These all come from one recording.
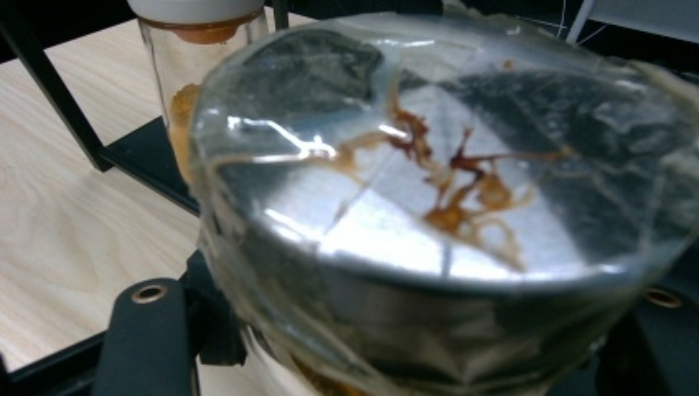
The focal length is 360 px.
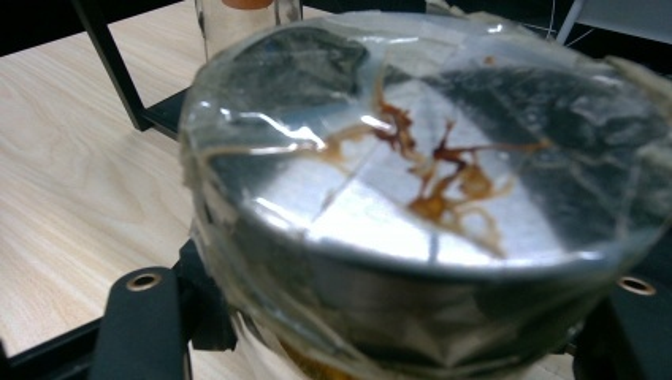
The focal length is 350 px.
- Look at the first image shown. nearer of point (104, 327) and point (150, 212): point (104, 327)
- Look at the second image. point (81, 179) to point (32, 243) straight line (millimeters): 51
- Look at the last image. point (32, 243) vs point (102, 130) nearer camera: point (32, 243)
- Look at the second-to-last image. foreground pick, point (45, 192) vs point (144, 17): point (144, 17)
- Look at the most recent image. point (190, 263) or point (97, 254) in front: point (190, 263)
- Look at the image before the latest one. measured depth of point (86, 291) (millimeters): 179
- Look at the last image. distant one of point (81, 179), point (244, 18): point (81, 179)
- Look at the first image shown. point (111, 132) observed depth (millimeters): 268
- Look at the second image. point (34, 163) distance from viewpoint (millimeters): 237
